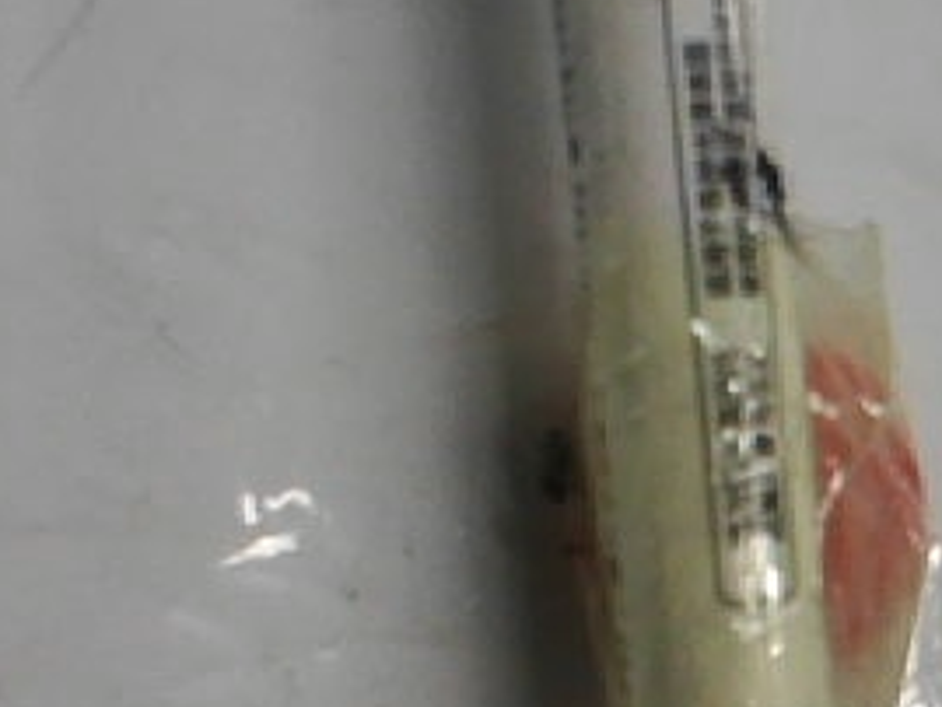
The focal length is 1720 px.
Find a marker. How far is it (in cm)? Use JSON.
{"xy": [695, 355], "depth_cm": 11.7}
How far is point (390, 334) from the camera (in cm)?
13.0
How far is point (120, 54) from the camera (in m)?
0.123
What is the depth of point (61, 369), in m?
0.122
